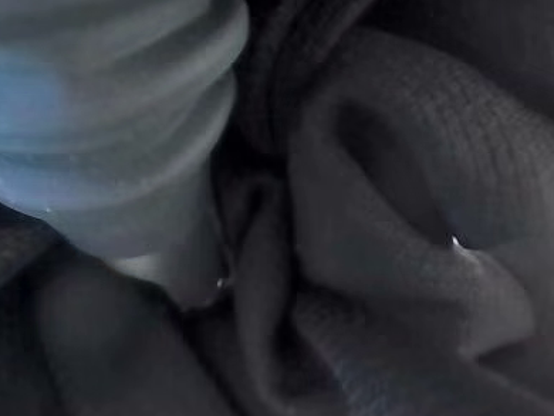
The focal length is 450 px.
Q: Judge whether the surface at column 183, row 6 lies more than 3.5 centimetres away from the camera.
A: yes
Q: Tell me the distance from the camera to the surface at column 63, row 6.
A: 6.4 centimetres
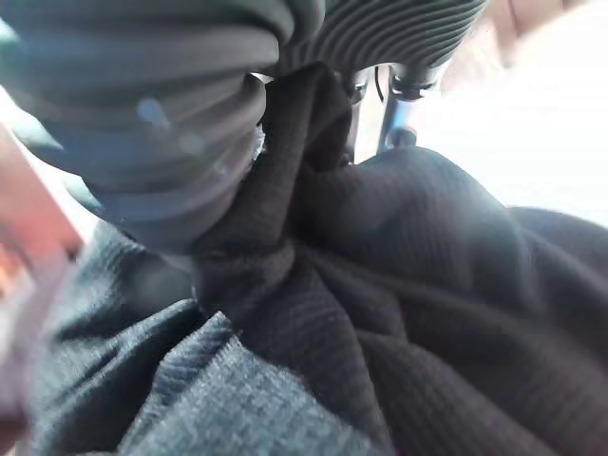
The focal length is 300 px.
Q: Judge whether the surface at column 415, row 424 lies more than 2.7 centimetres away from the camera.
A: yes
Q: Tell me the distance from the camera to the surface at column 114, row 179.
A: 6.1 centimetres
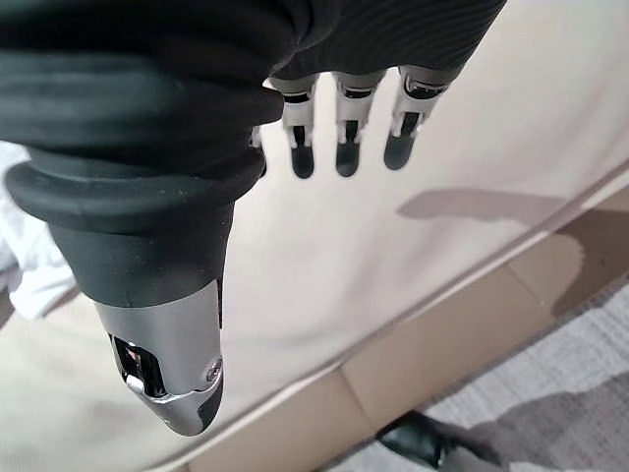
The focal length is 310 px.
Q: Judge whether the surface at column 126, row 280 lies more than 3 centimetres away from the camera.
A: yes
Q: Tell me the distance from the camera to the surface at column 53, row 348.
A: 26.1 centimetres
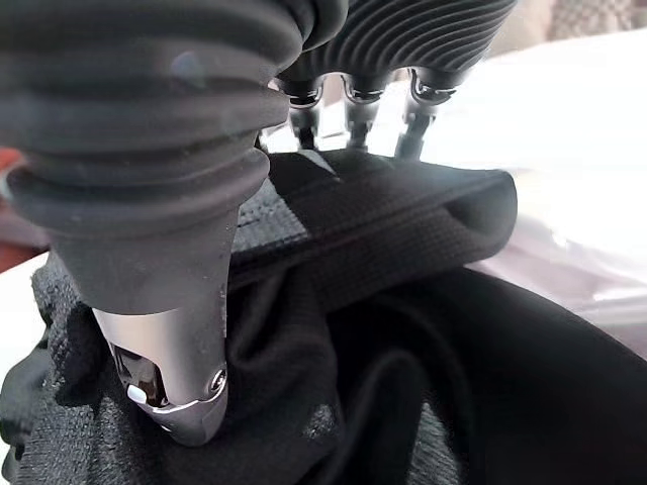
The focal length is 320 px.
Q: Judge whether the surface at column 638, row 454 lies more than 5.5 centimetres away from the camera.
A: yes
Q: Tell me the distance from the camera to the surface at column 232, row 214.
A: 6.3 centimetres
